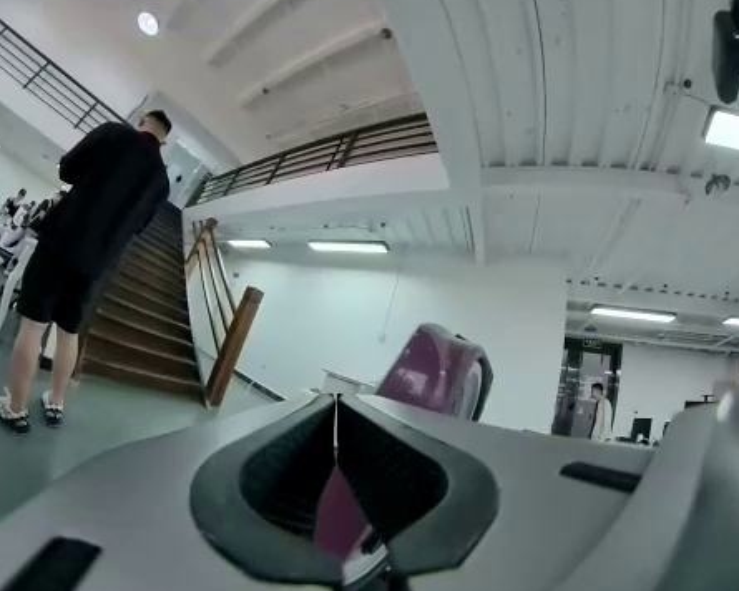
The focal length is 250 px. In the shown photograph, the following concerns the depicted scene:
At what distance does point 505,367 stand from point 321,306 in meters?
2.44

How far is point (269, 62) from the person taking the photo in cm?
389.4

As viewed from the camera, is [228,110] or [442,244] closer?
[442,244]

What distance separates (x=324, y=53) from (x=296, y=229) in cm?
374.5

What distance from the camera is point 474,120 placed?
144.0cm

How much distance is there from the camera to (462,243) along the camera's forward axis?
297.0 cm

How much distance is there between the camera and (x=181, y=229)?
12.669 ft

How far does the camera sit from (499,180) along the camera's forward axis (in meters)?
1.74

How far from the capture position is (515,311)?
256.2 cm

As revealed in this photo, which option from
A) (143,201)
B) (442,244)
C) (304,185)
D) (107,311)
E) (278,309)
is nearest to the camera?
(143,201)

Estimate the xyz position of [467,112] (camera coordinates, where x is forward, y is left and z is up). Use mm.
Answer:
(1220, -604, 1043)

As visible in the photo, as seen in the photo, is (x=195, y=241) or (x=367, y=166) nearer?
(x=367, y=166)

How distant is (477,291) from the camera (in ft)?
9.19

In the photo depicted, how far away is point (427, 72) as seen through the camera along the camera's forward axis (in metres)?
1.04

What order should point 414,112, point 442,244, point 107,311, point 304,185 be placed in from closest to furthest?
1. point 107,311
2. point 304,185
3. point 442,244
4. point 414,112

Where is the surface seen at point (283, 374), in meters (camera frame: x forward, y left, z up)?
(3.400, 1.208, -1.152)

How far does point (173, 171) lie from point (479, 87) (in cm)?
743.5

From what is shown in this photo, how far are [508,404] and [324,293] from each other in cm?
267.5

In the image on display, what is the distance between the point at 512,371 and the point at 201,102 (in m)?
7.88

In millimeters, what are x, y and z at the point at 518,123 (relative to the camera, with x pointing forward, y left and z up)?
(1362, -1037, 1107)

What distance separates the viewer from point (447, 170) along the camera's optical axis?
166.2cm

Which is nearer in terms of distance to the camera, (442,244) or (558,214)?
(558,214)

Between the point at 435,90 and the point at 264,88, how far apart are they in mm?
5640
